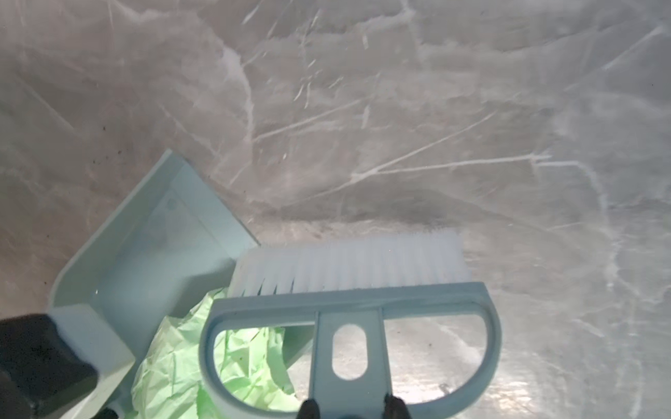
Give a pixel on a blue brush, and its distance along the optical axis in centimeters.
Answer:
[350,289], 11.9 centimeters

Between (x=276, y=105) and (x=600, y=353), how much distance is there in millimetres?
205

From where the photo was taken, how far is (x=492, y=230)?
174 mm

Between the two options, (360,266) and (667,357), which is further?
(667,357)

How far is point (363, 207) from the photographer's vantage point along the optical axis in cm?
18.8

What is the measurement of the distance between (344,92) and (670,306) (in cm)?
18.7

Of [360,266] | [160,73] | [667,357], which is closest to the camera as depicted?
[360,266]

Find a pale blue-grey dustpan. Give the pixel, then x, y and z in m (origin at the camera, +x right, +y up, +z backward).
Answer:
(146, 267), at (-0.115, -0.033, -0.218)

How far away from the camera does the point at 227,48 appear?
20.5 centimetres

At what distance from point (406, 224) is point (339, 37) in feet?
0.329

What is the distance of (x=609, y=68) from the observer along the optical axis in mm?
161

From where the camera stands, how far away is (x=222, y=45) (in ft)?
0.674

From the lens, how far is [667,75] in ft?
0.511

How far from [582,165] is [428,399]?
0.445 feet

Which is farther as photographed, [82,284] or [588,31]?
[82,284]

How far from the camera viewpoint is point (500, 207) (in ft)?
0.566

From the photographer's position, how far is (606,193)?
0.531 ft

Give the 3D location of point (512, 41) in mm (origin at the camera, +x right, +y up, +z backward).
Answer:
(88, 78, -171)

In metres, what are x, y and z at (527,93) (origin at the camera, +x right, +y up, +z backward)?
(0.095, 0.054, -0.169)

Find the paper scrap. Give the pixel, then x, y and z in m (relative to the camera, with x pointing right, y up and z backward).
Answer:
(173, 379), at (-0.077, -0.077, -0.170)
